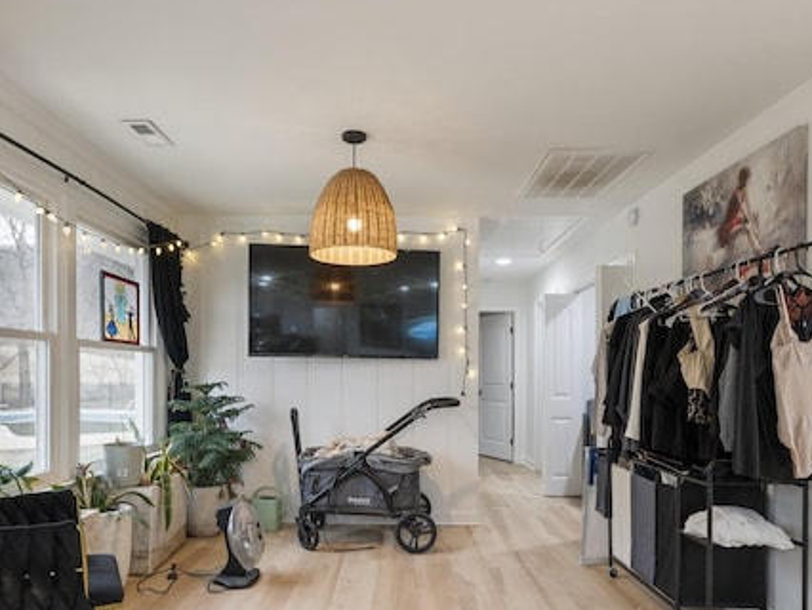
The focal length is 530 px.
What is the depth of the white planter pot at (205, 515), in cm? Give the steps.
Opposite edges: (207, 486), (207, 537)
True size ≈ 39.1 cm
Apparent size = 537 − 486 = 51 px
Depth = focal length × true size ÷ apparent size = 530 × 39.1 ÷ 51 = 406.3 cm
